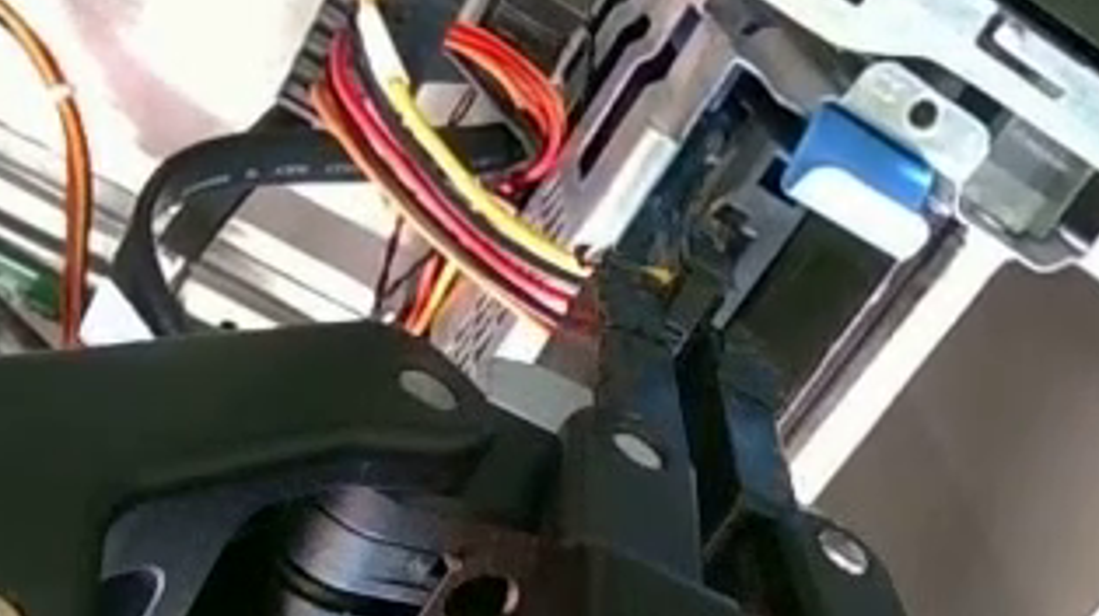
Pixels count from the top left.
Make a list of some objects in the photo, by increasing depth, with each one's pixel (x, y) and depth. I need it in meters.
- blue plastic latch: [866, 183]; 0.151 m
- orange wire: [477, 47]; 0.188 m

